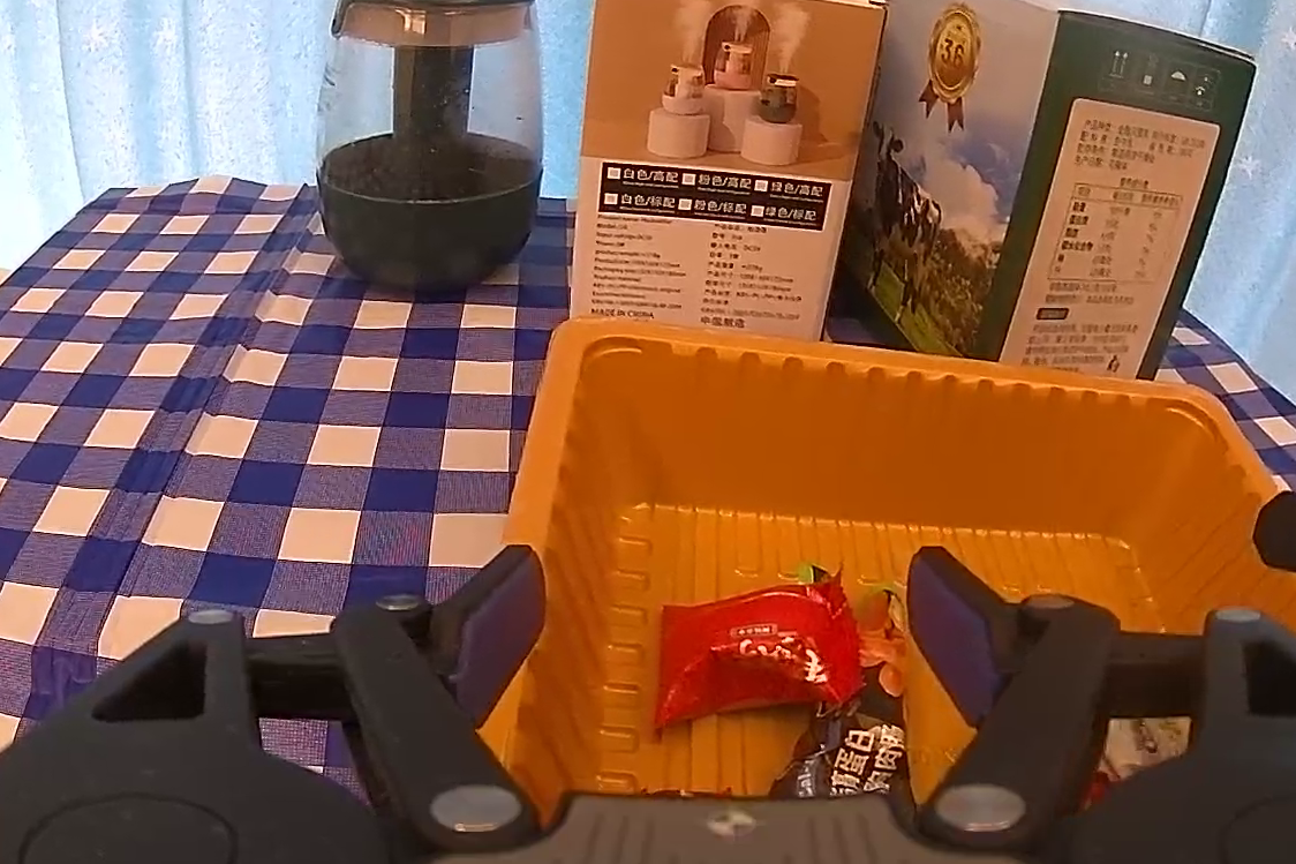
- When the red snack packet at (759, 651) is the comparison point, does the white humidifier box at (730, 132) sit farther from the camera or closer to it?
- farther
- Can you tell me if the red snack packet at (759, 651) is right or left of the green milk carton box at (1053, 189) in this shot?
- left
- Imagine the robot picked up the dark packet at (857, 760) and placed it at the white humidifier box at (730, 132). Would it have moved the object closer to the camera or farther from the camera?
- farther
